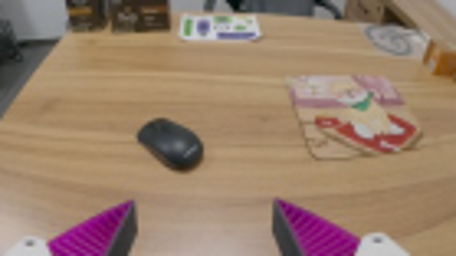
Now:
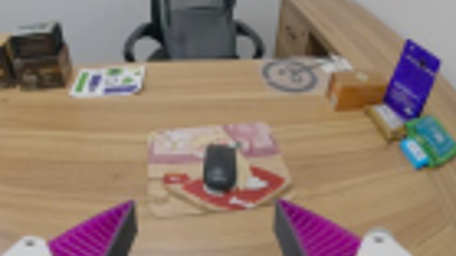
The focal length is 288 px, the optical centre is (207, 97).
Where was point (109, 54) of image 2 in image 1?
hidden
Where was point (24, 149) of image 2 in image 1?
[134, 91]
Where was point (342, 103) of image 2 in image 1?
[439, 68]
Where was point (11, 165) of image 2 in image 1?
[119, 109]
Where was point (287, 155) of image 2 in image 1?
[411, 107]
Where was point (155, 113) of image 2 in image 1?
[283, 60]
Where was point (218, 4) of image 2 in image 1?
out of view
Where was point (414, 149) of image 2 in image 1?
out of view
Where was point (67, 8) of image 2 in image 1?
out of view
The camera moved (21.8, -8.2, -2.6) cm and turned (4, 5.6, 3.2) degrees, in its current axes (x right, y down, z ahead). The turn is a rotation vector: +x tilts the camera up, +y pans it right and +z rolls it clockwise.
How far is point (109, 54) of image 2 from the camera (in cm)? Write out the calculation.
Same point in image 1: hidden, so can't triangulate
Estimated depth ≈ 197.1 cm
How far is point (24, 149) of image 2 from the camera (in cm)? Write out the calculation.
Same point in image 1: (134, 91)
Lens distortion: too large to triangulate
Estimated depth ≈ 53.5 cm
